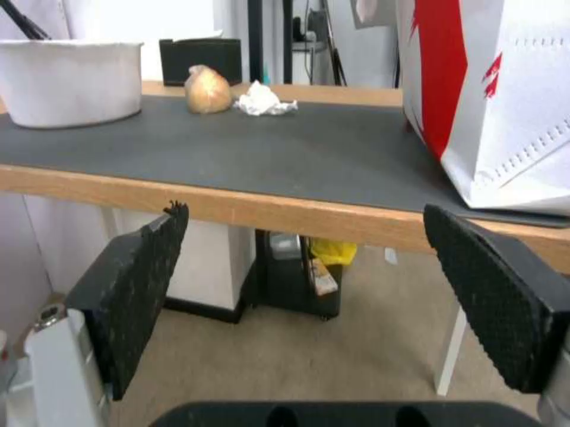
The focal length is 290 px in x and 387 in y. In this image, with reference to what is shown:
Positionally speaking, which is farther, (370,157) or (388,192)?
(370,157)

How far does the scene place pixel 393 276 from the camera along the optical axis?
1567 millimetres

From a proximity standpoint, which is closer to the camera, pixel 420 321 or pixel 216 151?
pixel 216 151

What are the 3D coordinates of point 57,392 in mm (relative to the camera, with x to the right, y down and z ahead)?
(-48, 29, 61)

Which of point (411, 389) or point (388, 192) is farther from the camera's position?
point (411, 389)

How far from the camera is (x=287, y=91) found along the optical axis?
78.0cm

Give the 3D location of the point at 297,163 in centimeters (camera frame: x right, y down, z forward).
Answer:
(1.3, -3.9, 31.7)

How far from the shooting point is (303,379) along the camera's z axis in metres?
1.10

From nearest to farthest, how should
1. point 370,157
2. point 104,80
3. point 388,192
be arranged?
point 388,192 < point 370,157 < point 104,80

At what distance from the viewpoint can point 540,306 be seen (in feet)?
0.23

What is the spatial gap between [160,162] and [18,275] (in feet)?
4.46

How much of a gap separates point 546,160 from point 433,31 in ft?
0.38

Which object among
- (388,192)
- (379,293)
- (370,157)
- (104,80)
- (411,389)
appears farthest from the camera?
(379,293)

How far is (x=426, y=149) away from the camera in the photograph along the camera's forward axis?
35.1 centimetres

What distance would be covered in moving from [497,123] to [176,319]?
4.366 feet

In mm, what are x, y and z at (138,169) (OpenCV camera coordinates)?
(-160, -34, 314)

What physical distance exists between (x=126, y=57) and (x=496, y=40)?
1.632 ft

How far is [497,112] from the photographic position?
0.21 metres

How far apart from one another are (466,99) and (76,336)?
0.27m

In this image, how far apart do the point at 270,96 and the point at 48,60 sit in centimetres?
32.5

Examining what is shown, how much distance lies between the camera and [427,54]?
26.4cm

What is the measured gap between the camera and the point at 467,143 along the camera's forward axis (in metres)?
0.23

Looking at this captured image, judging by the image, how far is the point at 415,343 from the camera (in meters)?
1.24
